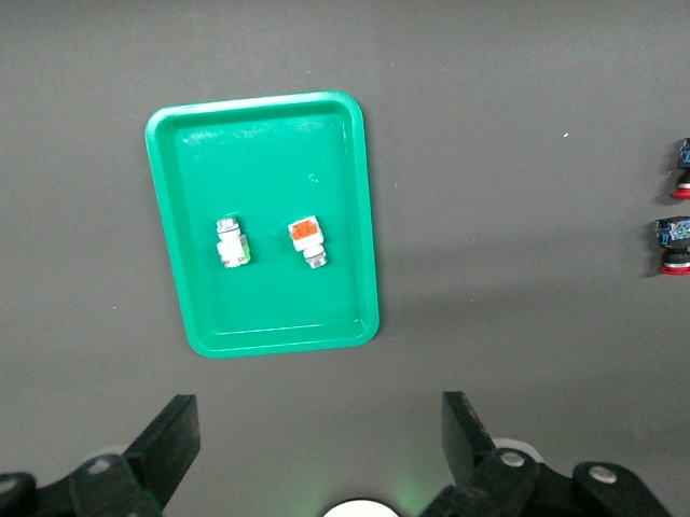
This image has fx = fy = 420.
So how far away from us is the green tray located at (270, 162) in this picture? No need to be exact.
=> Around 54 cm.
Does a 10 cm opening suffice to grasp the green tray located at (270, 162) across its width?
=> Nope.
